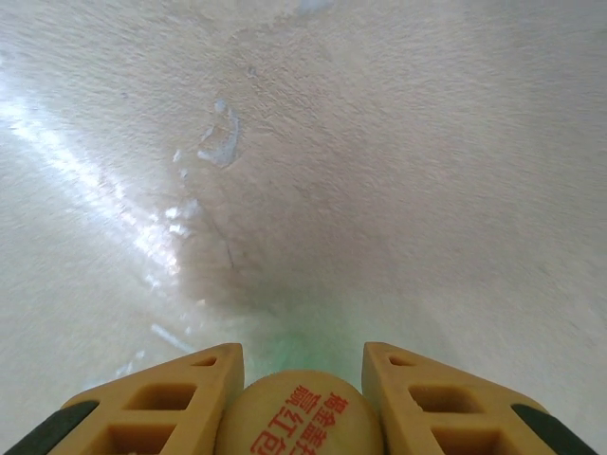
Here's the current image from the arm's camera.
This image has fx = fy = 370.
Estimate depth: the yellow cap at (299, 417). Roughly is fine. 6 cm
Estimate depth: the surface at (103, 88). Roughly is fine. 8 cm
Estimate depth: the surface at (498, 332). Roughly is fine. 12 cm
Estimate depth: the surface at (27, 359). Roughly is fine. 11 cm
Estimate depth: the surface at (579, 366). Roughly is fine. 13 cm
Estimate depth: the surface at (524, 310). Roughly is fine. 12 cm
